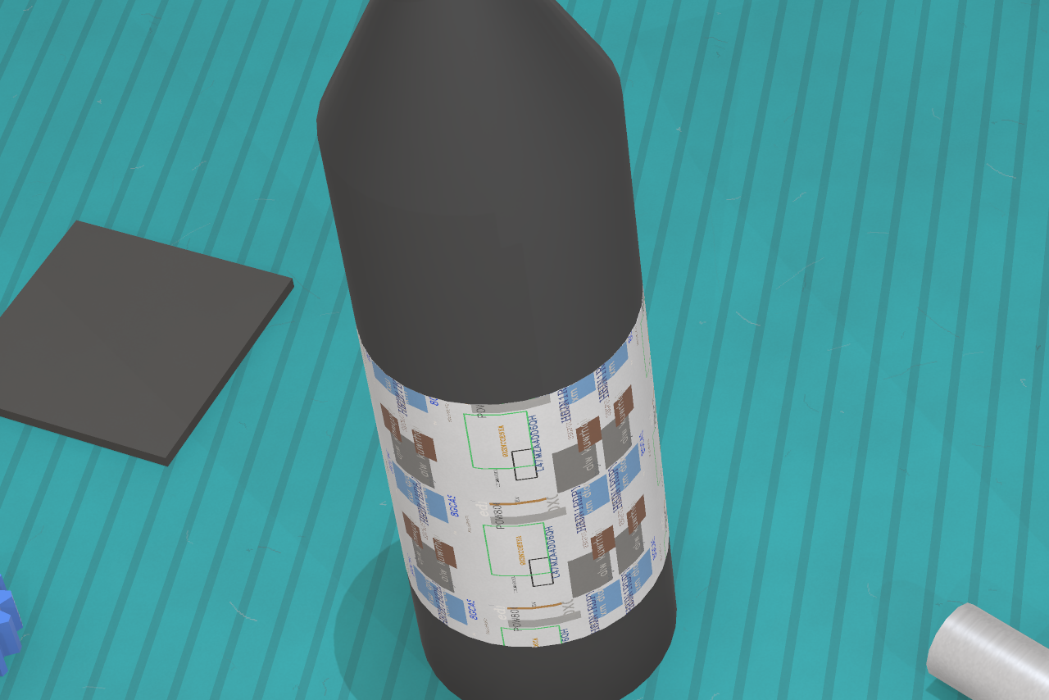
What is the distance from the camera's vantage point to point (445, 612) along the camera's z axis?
0.959 meters

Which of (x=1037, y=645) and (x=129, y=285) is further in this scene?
(x=129, y=285)

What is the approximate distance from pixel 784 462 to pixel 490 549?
16.7 centimetres

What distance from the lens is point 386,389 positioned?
89.2 centimetres

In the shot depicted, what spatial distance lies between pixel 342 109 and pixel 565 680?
0.762 feet

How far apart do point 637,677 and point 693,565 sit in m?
0.055

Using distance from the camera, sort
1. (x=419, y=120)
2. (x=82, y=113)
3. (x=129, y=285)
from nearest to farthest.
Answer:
1. (x=419, y=120)
2. (x=129, y=285)
3. (x=82, y=113)

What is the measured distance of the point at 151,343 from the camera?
1.119 meters

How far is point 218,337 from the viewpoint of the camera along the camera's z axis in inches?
43.99

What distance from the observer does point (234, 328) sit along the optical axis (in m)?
1.120

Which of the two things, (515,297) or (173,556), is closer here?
(515,297)

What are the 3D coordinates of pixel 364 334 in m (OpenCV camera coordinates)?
(-0.048, -0.005, 0.886)

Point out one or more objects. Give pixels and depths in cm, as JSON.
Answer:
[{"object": "tile", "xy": [129, 339], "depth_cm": 112.1}]

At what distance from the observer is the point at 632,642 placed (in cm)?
97.2

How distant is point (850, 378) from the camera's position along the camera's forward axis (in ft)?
3.530

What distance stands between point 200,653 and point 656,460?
185 millimetres

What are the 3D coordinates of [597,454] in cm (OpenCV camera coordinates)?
(2.2, 3.2, 90.1)

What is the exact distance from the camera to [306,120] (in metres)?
1.205
